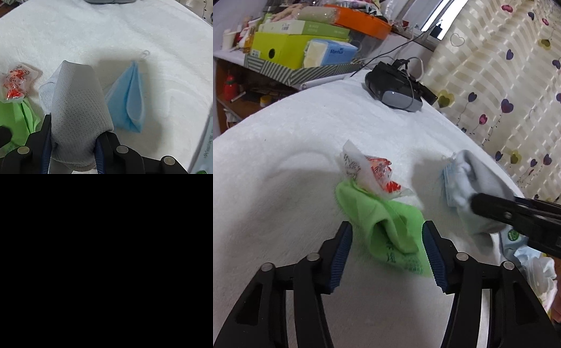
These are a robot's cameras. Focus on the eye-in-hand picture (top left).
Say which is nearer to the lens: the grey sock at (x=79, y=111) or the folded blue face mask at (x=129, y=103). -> The nearer one is the grey sock.
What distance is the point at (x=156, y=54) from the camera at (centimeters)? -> 25.4 centimeters, roughly.
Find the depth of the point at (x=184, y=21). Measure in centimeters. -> Close to 31.7 centimeters.
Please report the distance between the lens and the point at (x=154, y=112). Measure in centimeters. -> Looks like 20.6 centimeters.
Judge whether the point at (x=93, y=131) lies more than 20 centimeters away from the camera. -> Nope.
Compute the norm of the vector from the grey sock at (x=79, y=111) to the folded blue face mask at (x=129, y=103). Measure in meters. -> My estimate is 0.087 meters.
